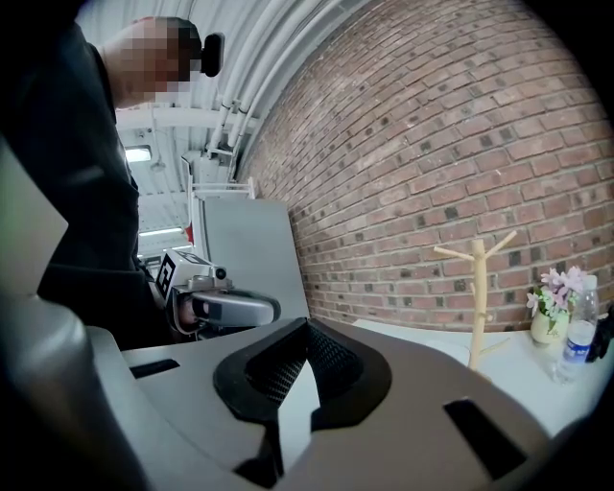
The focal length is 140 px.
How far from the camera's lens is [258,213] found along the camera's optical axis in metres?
0.809

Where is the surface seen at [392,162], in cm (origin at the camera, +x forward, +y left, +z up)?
(45.8, -32.5, 31.5)

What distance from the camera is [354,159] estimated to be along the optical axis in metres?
0.580

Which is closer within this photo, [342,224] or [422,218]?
[422,218]

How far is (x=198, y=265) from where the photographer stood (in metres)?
0.180

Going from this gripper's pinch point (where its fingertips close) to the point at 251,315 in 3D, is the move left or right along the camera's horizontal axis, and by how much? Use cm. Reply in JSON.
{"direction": "left", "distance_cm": 5.1}

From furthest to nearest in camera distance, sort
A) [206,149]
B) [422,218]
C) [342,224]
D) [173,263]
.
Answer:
[206,149] > [342,224] > [422,218] > [173,263]

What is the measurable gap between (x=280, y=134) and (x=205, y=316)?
4.328 ft

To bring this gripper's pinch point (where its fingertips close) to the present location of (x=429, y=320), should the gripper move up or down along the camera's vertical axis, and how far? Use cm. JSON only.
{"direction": "down", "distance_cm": 22.6}

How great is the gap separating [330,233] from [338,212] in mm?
120

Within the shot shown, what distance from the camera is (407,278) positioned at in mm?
479

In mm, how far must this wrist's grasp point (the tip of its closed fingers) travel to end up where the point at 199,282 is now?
151

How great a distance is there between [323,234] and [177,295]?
2.368ft

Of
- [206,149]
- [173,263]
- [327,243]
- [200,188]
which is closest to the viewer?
[173,263]

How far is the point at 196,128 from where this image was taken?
1311 millimetres

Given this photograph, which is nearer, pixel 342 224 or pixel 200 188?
pixel 342 224

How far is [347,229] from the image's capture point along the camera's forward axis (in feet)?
2.203

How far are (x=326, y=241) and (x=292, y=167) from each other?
585 millimetres

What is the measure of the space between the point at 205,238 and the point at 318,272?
2.114 feet

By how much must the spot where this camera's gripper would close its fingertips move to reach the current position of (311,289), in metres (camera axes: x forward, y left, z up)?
(0.851, -0.040, -0.238)

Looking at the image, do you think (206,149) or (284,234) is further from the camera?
(206,149)

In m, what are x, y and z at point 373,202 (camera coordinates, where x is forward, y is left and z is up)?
(0.551, -0.275, 0.177)

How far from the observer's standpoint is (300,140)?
0.836 meters

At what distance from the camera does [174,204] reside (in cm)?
251.8

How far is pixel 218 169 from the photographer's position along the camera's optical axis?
180.7cm

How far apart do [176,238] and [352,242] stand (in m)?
4.235

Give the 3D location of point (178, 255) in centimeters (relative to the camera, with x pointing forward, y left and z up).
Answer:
(17.2, 18.5, -1.4)
